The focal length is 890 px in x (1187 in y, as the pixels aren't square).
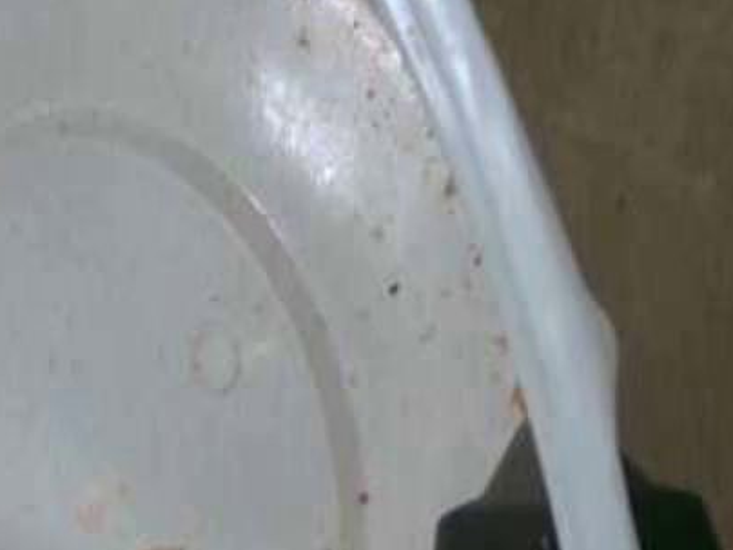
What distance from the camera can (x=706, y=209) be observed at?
0.678 m

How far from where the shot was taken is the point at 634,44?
0.680m

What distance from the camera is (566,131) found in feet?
2.333

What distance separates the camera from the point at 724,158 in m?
0.667

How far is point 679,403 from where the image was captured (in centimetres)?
71.0

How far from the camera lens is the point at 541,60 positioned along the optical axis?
2.326 ft

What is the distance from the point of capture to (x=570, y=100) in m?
0.706

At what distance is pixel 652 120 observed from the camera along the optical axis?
0.683 metres
